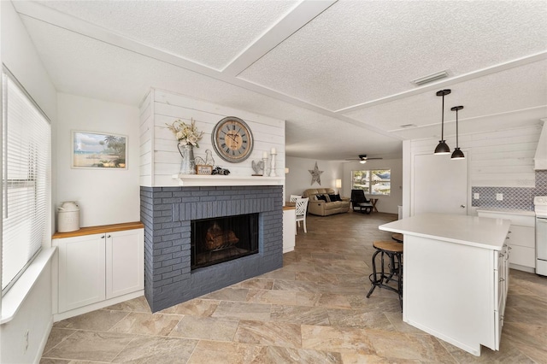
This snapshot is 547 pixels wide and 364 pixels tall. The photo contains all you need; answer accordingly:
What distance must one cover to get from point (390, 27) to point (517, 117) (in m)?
3.38

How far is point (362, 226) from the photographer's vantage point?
6957mm

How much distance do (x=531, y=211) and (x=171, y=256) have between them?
5403mm

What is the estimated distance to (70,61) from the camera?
1841 millimetres

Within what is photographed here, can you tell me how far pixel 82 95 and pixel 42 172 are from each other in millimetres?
1036

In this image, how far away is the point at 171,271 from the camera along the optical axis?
2494 mm

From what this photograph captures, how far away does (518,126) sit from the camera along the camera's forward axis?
3822 millimetres

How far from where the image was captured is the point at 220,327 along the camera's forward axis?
2152 mm

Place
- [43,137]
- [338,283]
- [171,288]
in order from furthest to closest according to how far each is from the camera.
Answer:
1. [338,283]
2. [171,288]
3. [43,137]

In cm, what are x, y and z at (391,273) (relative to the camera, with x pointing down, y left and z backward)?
(114, -147, -287)

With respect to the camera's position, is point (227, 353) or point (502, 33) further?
point (227, 353)

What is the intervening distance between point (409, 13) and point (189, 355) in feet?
9.16

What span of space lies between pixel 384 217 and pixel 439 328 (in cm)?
696

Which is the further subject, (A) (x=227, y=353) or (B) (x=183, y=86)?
(B) (x=183, y=86)

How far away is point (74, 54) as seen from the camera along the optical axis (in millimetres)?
1738

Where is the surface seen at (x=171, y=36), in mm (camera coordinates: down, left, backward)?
(-971, 681, -1523)

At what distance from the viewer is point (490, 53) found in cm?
169

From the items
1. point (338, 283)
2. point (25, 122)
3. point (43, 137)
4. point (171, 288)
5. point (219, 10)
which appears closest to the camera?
point (219, 10)

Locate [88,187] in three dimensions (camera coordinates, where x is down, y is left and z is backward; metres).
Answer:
(0.07, 2.19, -2.70)

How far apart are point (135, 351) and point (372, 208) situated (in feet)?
30.5

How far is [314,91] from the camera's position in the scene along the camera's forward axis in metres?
2.45

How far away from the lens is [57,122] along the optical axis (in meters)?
2.51

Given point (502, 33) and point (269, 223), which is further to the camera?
point (269, 223)
